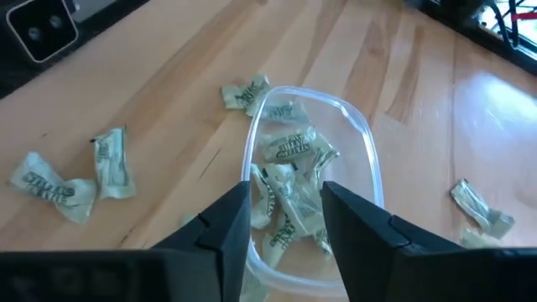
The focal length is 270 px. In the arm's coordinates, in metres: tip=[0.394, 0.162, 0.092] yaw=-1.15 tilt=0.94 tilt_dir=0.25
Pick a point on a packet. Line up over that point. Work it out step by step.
Packet: at (495, 221)
Spot straight below the gripper: (248, 251)
Error right in the picture ≈ 0.251 m
Error up in the picture ≈ 0.041 m
Picture right, in the arm's axes = (cos(yaw), sin(yaw)) = (cos(-1.15), sin(-1.15)) = (0.408, -0.913)
Picture up, in the arm's axes = (-sin(yaw), cos(yaw)) = (0.913, 0.408)
Move = error right × picture right + error up × picture up = 0.251 × (0.408, -0.913) + 0.041 × (0.913, 0.408) = (0.140, -0.212) m
Goal = tip + move = (0.394, 0.162) + (0.140, -0.212) = (0.534, -0.050) m
Distance to move = √(0.140² + (-0.212)²) = 0.254 m
Lined up to begin with (within 0.02 m)? 0.254 ≥ 0.02, so no
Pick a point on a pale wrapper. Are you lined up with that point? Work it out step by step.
Pale wrapper: at (36, 179)
Spot straight below the gripper: (248, 251)
Error right in the picture ≈ -0.138 m
Error up in the picture ≈ 0.031 m
Picture right, in the arm's axes = (cos(yaw), sin(yaw)) = (cos(-1.15), sin(-1.15)) = (0.408, -0.913)
Picture up, in the arm's axes = (-sin(yaw), cos(yaw)) = (0.913, 0.408)
Move = error right × picture right + error up × picture up = -0.138 × (0.408, -0.913) + 0.031 × (0.913, 0.408) = (-0.028, 0.139) m
Goal = tip + move = (0.394, 0.162) + (-0.028, 0.139) = (0.366, 0.301) m
Distance to move = √((-0.028)² + 0.139²) = 0.142 m
Lined up (within 0.02 m)? 0.142 ≥ 0.02, so no
